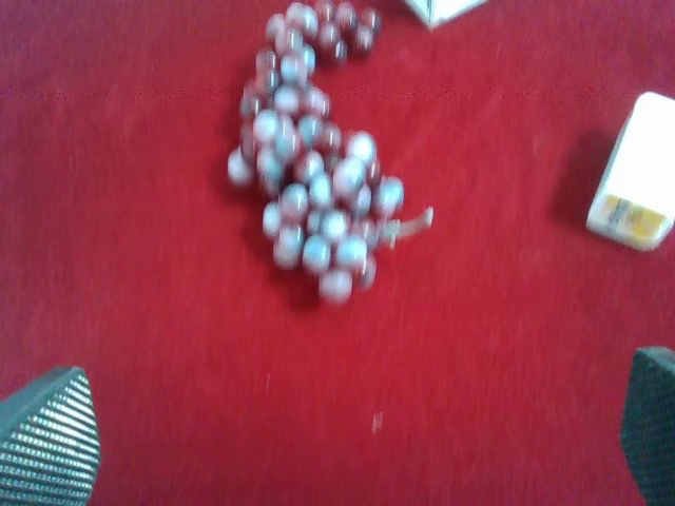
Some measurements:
To be level with the yellow-white carton near x=635, y=174, the gripper must still advance 0.273 m.
For the fingers to line up with the yellow-white carton near x=635, y=174, the hand should shift 0.175 m to the right.
To reach the grapes near x=311, y=170, the hand has to go left.
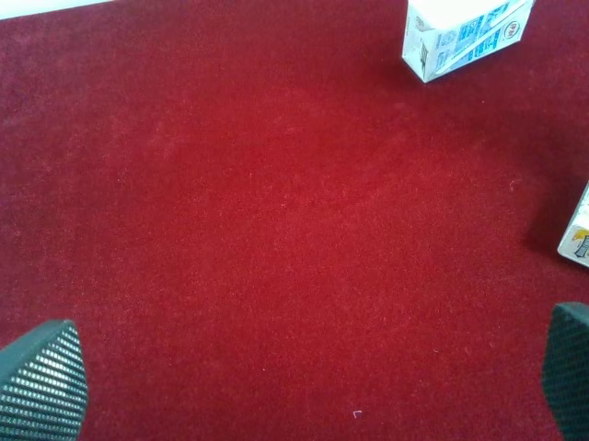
To be level with the white-and-blue carton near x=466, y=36, the gripper must still advance 0.412 m.
For the fingers to line up with the white-and-blue carton, the hand should shift 0.147 m to the right.
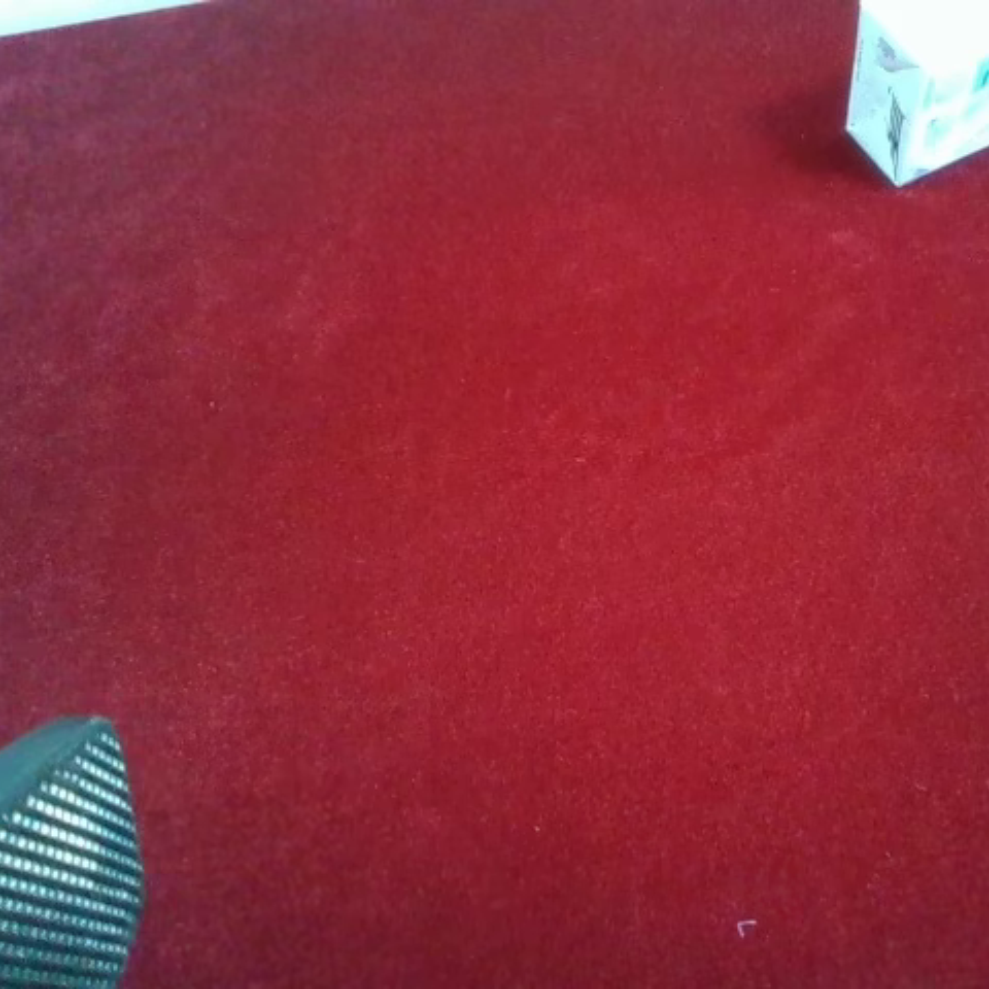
To be level with the white-blue carton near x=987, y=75, the gripper must still advance 0.409 m.
For the fingers to line up with the white-blue carton, the hand should shift 0.145 m to the right.
